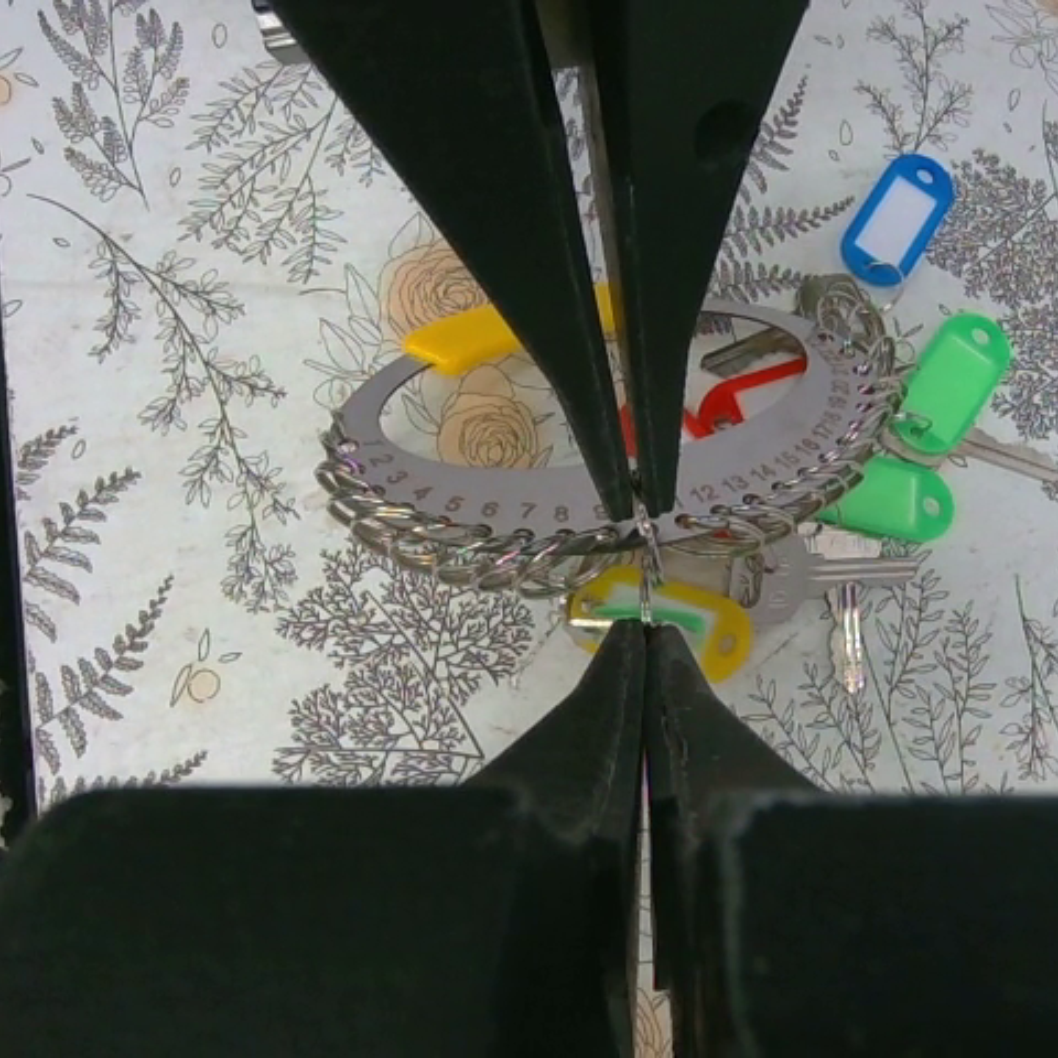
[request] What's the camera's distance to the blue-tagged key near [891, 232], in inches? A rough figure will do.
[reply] ~10in
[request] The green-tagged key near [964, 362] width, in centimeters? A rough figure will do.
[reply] ~2cm
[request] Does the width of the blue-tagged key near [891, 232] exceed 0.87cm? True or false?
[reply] True
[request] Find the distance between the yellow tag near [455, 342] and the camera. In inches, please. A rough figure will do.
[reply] ~8in
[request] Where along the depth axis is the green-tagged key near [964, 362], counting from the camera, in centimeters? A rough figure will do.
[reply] ~24cm
